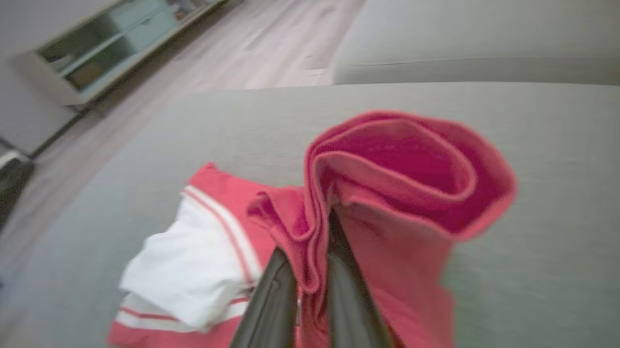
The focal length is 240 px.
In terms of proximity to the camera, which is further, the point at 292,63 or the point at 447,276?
the point at 292,63

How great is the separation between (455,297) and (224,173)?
257mm

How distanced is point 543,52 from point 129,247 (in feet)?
2.172

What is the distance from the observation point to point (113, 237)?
304 millimetres

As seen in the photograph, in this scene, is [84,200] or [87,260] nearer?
[87,260]

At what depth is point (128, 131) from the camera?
1385 millimetres

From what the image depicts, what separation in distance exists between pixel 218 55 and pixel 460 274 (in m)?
2.030

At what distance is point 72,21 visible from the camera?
1445 mm

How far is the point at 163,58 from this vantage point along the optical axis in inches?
80.71

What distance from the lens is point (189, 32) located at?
233.5cm

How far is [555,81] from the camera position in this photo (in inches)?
14.24

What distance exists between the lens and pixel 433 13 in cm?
46.4

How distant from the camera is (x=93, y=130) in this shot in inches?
61.65

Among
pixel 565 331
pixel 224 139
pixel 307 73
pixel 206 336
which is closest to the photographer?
pixel 565 331

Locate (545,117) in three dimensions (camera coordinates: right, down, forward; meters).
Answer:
(0.236, -0.077, 0.230)

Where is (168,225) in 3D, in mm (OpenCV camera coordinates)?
(-169, 38, 283)

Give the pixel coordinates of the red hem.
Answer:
(402, 169)

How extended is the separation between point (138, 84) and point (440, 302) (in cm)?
239.4
